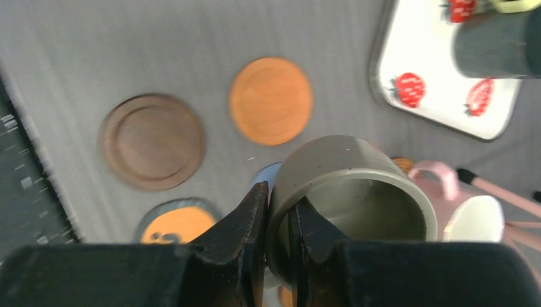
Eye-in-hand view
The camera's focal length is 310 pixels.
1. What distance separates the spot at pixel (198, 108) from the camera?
11.9 in
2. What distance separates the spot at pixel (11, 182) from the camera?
10.3 in
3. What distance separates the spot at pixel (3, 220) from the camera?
10.4 in
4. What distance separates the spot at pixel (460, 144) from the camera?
17.4 in
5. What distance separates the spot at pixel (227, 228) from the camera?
3.6 in
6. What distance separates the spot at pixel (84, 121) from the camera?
10.7 in
